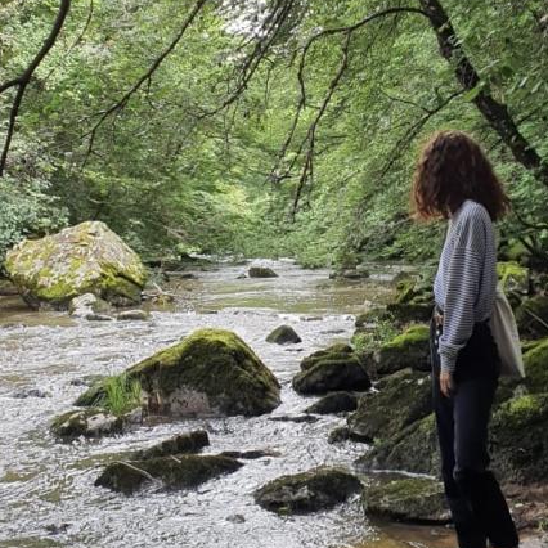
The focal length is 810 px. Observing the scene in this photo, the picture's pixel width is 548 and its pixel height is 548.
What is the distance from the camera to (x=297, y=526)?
5812mm

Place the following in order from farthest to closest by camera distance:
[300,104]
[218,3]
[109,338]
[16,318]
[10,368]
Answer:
[16,318], [109,338], [10,368], [218,3], [300,104]

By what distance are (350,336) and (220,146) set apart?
8.09 metres

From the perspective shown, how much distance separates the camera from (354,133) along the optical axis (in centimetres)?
834

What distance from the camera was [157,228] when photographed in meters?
25.4

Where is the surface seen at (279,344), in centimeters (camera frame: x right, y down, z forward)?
(9, 112, 1297)

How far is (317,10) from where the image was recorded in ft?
22.0

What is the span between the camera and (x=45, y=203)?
2255 centimetres

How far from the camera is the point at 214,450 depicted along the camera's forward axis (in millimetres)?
7762

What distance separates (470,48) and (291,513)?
3533 millimetres

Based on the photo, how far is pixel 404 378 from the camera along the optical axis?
8.13 m

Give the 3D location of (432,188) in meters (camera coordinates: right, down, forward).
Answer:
(0.63, -0.34, 3.19)

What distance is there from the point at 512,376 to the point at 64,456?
560cm

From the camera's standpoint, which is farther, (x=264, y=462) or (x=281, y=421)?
(x=281, y=421)

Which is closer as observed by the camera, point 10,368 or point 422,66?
point 422,66

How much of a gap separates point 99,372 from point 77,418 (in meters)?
2.79

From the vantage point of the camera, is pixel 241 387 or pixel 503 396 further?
pixel 241 387

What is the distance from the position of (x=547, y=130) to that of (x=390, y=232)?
1.96m

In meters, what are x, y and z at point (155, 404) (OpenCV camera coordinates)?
(-1.34, 1.47, 9.15)

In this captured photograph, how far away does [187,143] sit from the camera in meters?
5.67

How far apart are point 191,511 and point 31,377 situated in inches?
217

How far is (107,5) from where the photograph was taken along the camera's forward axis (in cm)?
1045

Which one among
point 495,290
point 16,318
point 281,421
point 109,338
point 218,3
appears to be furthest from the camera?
point 16,318
